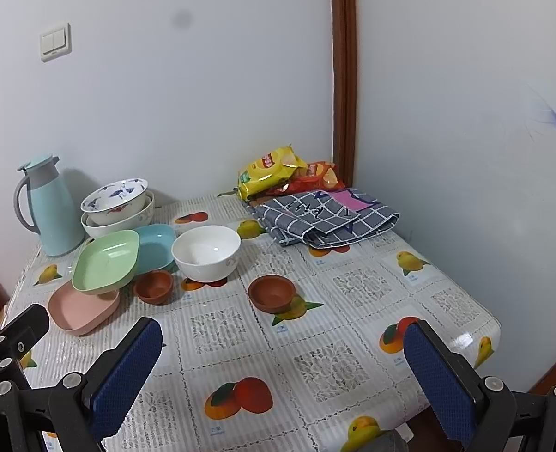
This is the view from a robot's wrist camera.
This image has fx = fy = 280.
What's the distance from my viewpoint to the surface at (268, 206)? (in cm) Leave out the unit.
61.5
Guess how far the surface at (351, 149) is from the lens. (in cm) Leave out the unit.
86.6
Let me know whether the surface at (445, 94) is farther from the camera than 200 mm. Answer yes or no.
Yes.
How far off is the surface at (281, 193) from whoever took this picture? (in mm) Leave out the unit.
735
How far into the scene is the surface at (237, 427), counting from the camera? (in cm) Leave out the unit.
25.9
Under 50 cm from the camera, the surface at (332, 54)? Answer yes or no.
No.
